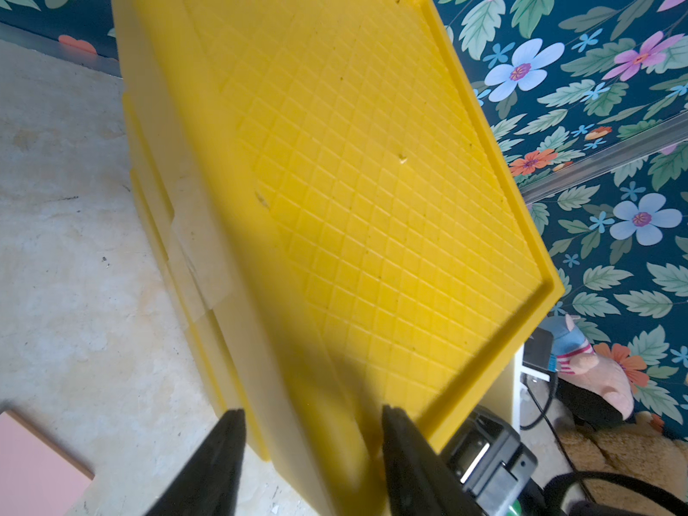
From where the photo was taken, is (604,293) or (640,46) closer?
(640,46)

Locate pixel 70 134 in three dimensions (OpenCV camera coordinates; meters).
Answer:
(-0.258, -0.109, 0.247)

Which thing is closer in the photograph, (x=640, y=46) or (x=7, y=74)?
(x=7, y=74)

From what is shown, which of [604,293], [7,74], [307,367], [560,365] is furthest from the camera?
[604,293]

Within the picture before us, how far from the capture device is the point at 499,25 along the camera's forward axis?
0.35 m

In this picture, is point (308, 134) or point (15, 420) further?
point (15, 420)

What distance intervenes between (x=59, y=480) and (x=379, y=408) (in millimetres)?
258

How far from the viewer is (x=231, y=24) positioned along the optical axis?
10.5 centimetres

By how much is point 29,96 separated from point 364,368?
0.37 metres

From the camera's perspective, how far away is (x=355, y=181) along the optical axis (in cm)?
12.1

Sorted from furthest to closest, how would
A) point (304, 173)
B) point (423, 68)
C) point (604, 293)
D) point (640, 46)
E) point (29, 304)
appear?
point (604, 293) → point (640, 46) → point (29, 304) → point (423, 68) → point (304, 173)

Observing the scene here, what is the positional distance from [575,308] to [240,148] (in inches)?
31.68

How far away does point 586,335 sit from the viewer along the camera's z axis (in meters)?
0.66

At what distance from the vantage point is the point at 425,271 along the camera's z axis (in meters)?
0.13

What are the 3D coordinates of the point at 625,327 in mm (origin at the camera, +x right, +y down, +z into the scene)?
(540, 127, 612)

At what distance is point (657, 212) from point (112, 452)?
86.6 centimetres

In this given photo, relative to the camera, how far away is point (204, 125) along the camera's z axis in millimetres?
83

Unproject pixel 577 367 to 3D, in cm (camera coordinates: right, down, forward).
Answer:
(39.3, 17.6, 52.9)

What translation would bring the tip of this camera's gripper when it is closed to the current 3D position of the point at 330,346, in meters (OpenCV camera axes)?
(0.004, -0.024, 0.001)

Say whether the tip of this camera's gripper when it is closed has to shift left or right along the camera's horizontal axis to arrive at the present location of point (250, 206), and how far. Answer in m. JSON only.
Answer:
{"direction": "left", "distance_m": 0.019}

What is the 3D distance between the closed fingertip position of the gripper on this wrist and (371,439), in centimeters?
1.8

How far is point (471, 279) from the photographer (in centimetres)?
14.9

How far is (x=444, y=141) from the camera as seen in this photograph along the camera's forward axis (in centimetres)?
16.9

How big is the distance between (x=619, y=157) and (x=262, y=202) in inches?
30.81

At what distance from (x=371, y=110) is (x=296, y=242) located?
7.9cm

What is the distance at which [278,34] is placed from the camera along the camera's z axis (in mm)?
117

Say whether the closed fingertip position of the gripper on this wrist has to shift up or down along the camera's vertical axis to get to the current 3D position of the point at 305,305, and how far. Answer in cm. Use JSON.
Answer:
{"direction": "up", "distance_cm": 3.8}
